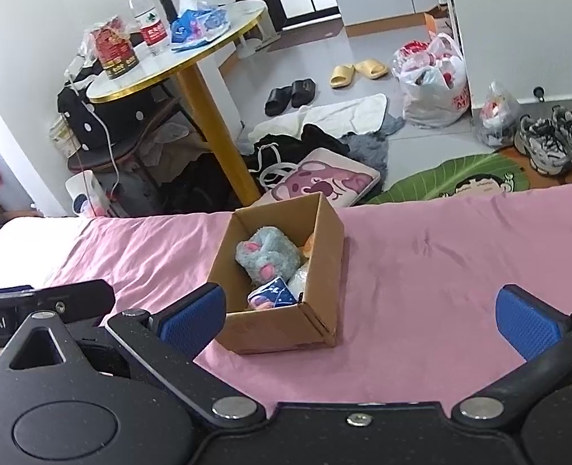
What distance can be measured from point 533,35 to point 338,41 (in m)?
1.59

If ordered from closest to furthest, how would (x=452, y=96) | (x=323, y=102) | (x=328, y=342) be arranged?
(x=328, y=342) < (x=452, y=96) < (x=323, y=102)

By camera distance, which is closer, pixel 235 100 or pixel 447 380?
pixel 447 380

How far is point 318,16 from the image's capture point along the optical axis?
2.89 m

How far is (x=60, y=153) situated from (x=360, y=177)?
1.20 metres

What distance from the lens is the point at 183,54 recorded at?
2.872ft

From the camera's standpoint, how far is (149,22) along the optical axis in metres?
0.91

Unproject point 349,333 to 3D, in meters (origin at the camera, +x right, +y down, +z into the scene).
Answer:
(0.074, 0.124, 0.499)

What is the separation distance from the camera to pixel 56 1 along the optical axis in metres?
1.34

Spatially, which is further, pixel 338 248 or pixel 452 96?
pixel 452 96

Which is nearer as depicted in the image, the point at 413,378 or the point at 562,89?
the point at 413,378

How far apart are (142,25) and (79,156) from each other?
0.75 meters

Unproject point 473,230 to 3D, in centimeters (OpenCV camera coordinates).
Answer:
(25.0, 0.0, 52.4)

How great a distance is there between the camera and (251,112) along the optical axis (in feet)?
7.06

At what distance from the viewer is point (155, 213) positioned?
1526mm

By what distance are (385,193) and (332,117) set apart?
58.8 centimetres

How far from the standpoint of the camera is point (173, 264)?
2.404 feet

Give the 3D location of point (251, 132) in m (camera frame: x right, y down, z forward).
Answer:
(-0.173, -0.470, 1.955)

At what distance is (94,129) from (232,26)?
2.457ft

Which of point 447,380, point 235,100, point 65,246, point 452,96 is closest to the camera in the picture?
point 447,380

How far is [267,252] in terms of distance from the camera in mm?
558

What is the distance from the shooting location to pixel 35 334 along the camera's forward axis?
0.267 feet

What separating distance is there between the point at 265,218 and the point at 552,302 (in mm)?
402
